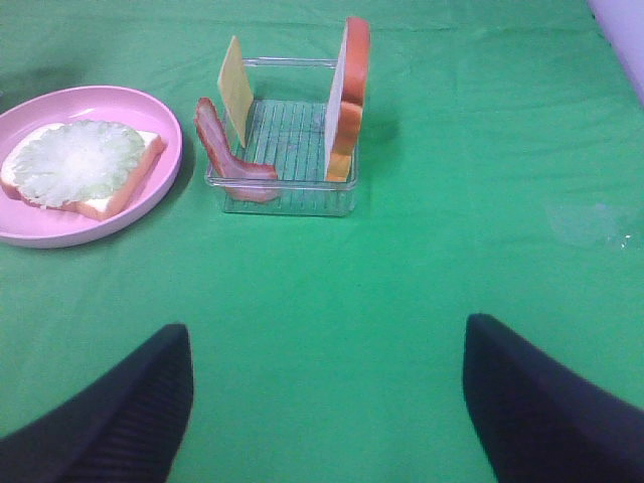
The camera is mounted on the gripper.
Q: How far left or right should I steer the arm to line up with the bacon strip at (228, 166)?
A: left by 8 cm
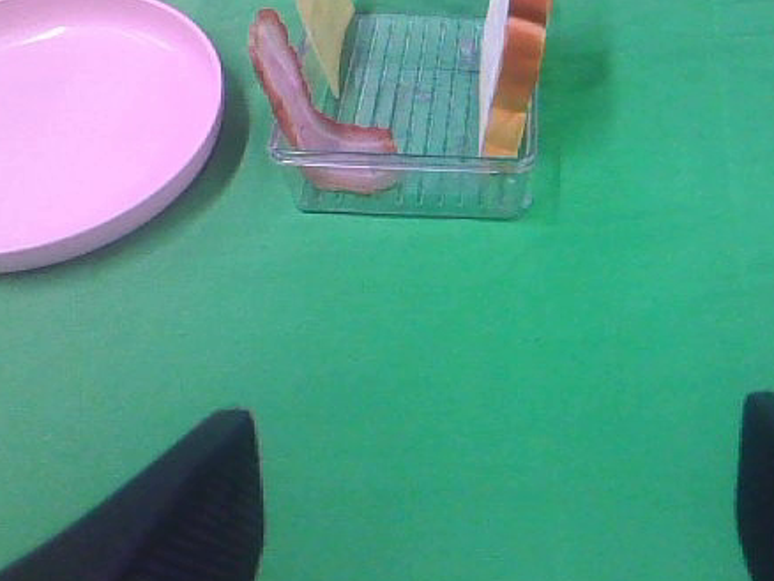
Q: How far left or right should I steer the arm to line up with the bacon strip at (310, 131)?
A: left by 8 cm
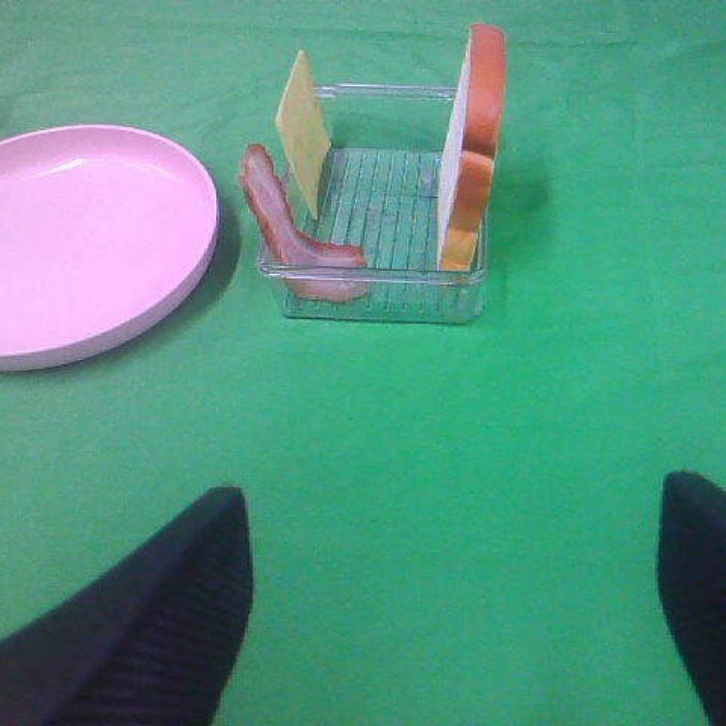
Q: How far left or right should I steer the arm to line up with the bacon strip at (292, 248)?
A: left by 8 cm
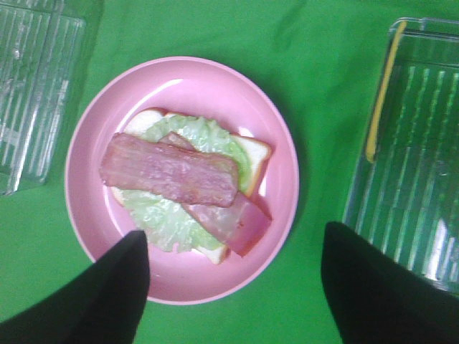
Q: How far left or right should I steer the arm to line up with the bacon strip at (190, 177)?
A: left by 3 cm
